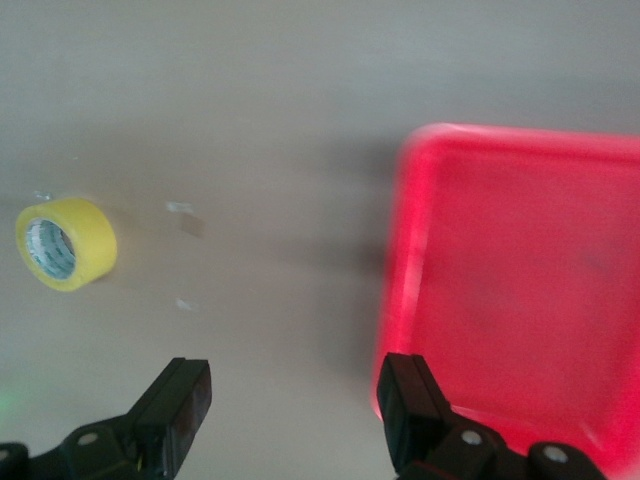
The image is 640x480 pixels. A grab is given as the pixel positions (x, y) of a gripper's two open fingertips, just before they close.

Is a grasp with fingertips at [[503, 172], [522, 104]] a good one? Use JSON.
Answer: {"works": true}

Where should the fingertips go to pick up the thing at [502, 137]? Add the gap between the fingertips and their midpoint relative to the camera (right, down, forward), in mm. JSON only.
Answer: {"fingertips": [[509, 161], [517, 116]], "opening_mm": 38, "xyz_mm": [163, -88, 329]}

